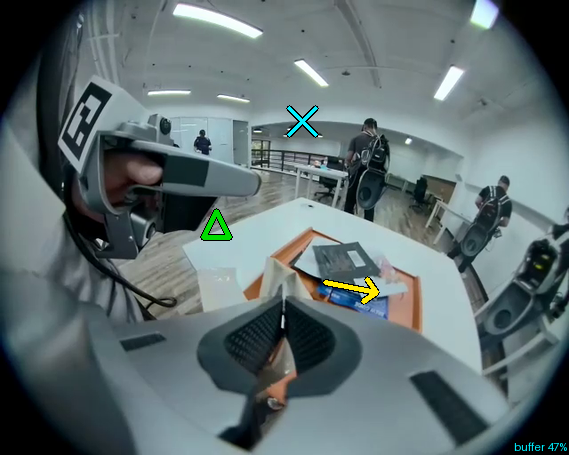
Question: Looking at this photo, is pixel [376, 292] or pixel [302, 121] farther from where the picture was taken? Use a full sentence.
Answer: Of pixel [376, 292] and pixel [302, 121], the more distant from the viewpoint is pixel [302, 121].

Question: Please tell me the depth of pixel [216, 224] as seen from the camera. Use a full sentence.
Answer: Along the camera's viewing axis, pixel [216, 224] is 6.1 feet out.

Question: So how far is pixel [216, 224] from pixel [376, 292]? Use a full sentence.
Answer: A string stretched from pixel [216, 224] to pixel [376, 292] would measure 6.8 feet.

